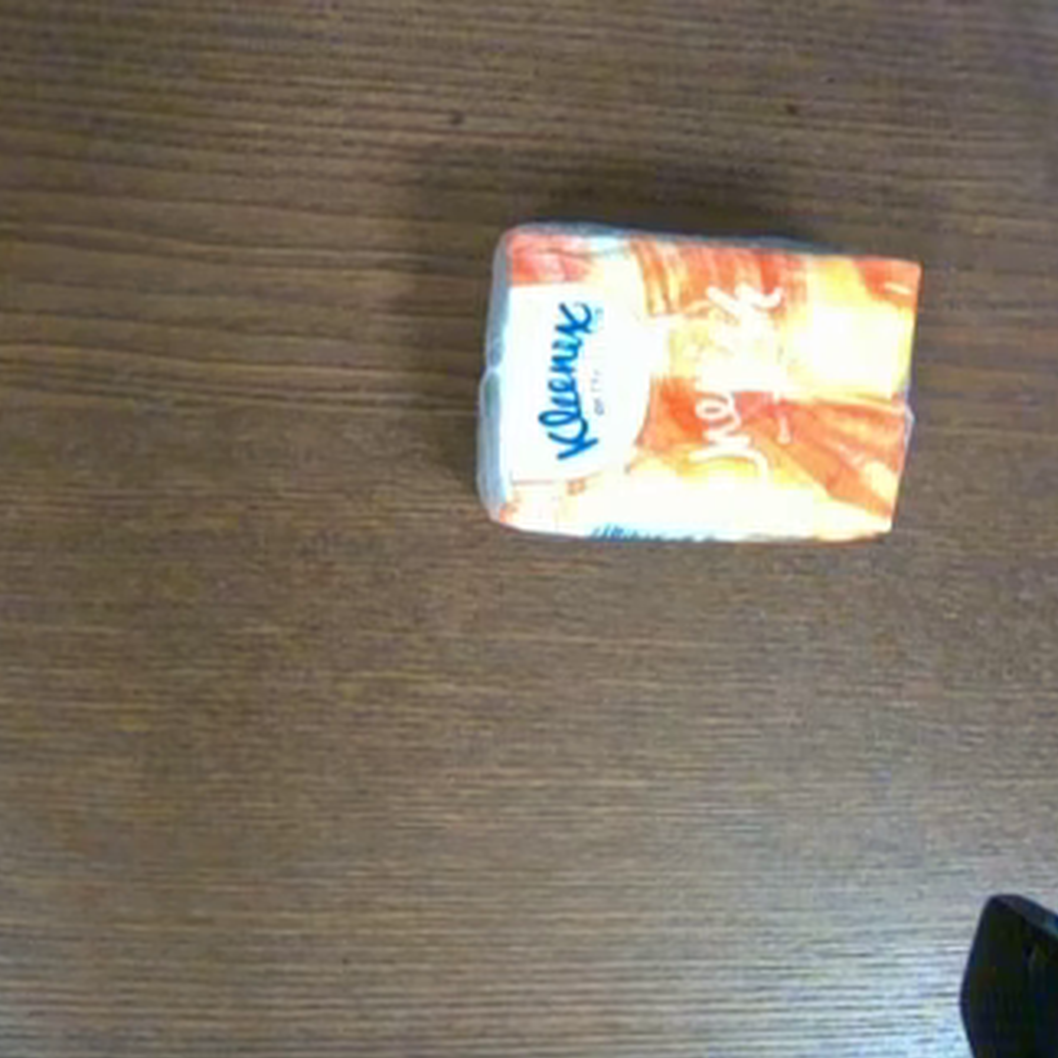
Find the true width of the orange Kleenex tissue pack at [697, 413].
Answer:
around 5.2 cm
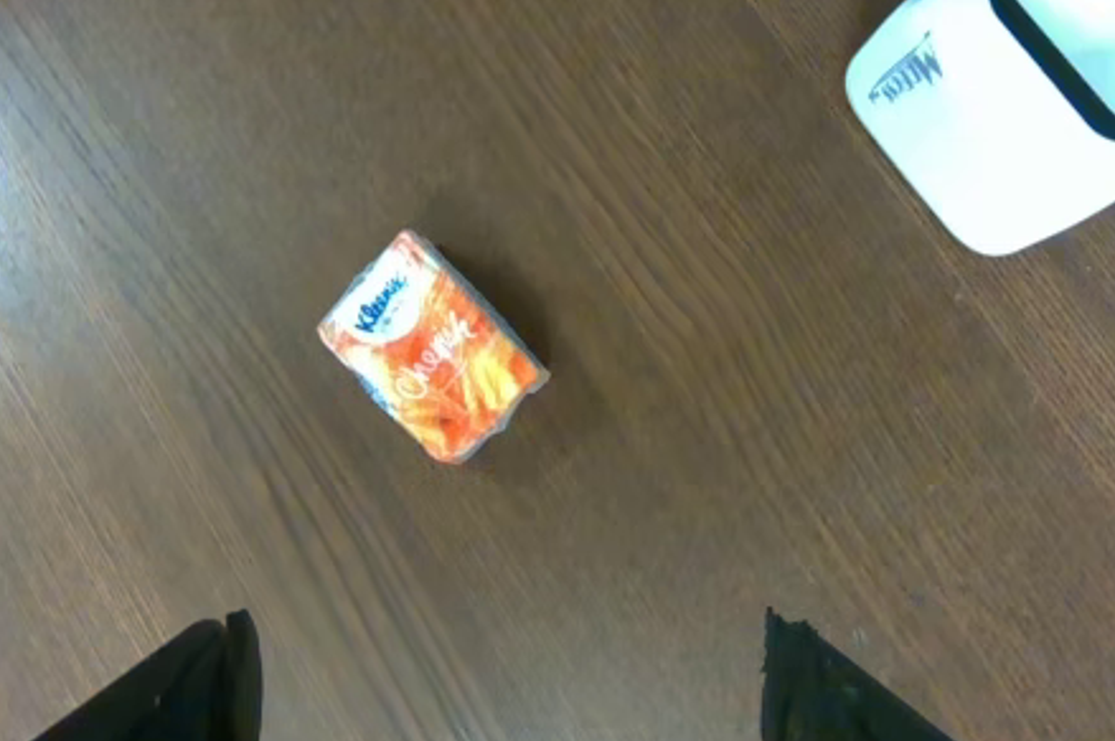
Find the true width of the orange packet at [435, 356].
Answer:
around 7.8 cm
